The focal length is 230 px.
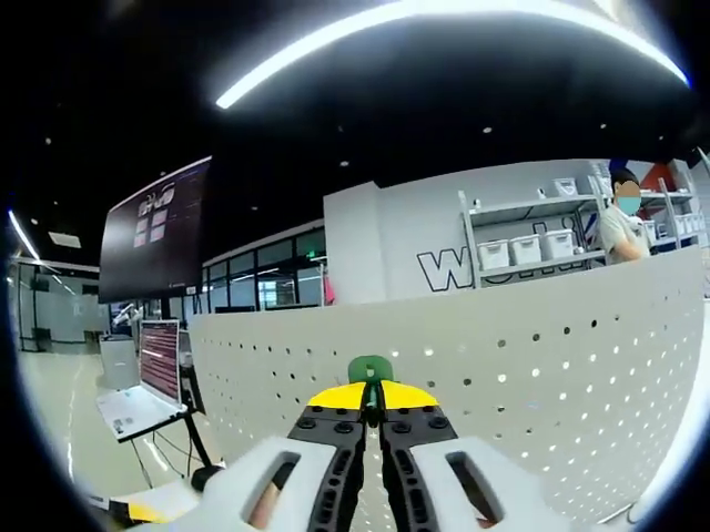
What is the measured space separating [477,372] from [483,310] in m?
0.044

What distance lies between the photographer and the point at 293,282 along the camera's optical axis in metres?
3.885

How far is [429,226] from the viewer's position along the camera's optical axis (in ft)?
8.682

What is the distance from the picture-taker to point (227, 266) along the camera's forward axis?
180.22 inches

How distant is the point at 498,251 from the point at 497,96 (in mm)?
1474

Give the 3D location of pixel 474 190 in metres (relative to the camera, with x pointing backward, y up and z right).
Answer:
(-2.450, 0.976, 1.258)

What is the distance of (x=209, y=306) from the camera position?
472.9cm

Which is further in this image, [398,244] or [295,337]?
[398,244]

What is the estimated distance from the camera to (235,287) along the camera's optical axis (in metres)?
4.410

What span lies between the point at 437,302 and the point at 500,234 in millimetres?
2606

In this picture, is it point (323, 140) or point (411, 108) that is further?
point (323, 140)

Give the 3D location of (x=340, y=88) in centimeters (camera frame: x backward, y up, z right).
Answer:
(-149.6, 153.5, -22.9)

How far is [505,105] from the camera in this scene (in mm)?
1536

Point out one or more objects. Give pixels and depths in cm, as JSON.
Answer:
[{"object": "green hook", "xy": [368, 369], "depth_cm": 12.3}]

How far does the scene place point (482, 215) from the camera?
1.966 meters

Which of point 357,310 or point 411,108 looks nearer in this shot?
point 357,310

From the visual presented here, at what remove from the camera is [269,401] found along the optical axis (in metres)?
0.212

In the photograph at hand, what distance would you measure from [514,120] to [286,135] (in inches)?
93.14
